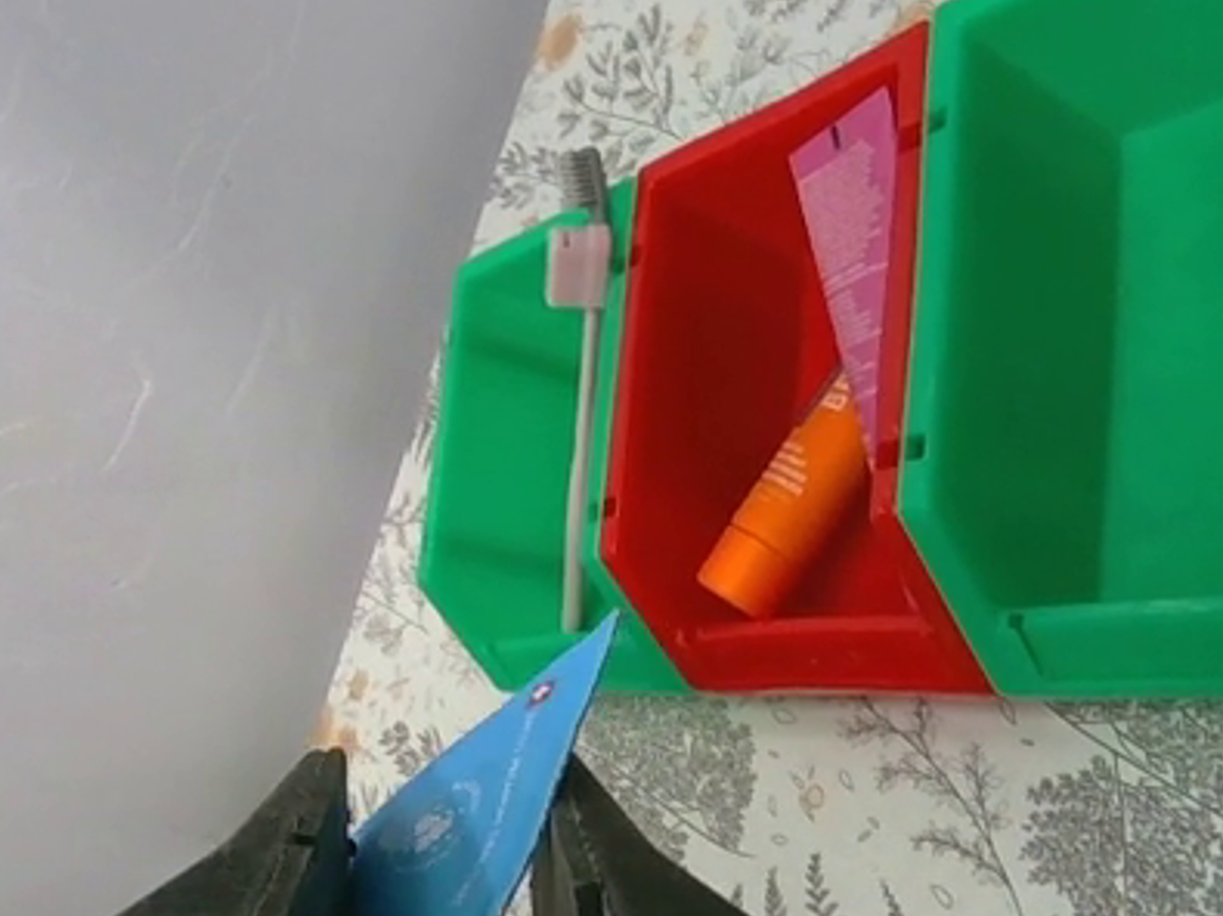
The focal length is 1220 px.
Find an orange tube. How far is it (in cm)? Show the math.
Position in the image: (812, 478)
Opposite edges: (762, 473), (834, 521)
Size in pixels = √((834 - 762)² + (521 - 473)²) = 87 px
True size ≈ 2.8 cm
Distance = focal length · true size / size in pixels = 1220 · 2.8 / 87 = 39.3 cm
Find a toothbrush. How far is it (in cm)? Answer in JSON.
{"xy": [580, 252], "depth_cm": 42.8}
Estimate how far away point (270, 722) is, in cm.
79.9
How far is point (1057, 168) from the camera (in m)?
0.33
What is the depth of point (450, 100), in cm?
71.3
